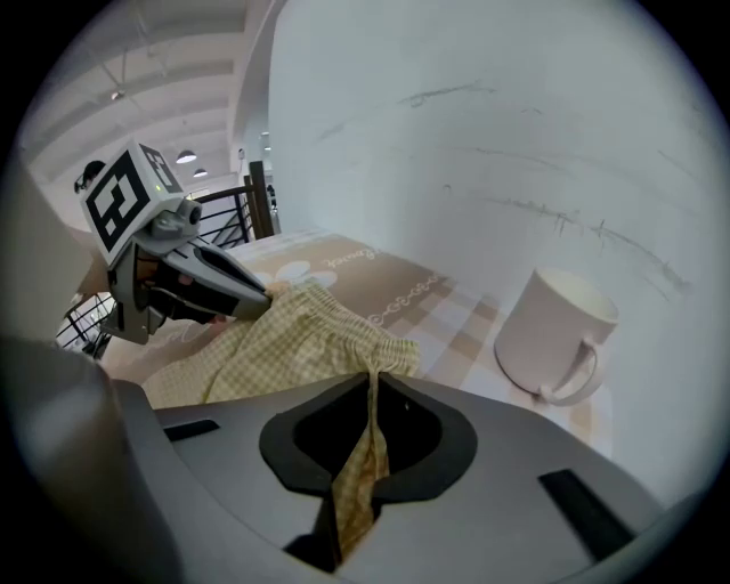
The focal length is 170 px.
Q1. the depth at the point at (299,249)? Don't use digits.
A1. Thirty-nine centimetres.

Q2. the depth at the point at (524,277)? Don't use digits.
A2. Eighteen centimetres.

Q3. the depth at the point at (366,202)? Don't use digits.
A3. Thirty-six centimetres.

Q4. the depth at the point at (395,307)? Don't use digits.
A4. Twenty-one centimetres.

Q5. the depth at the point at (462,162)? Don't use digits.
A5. Nineteen centimetres.

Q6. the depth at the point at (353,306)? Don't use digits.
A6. Twenty-one centimetres.

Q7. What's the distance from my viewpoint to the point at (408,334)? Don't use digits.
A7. Seventeen centimetres.

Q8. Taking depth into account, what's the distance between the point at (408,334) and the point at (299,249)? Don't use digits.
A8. Thirty-four centimetres.

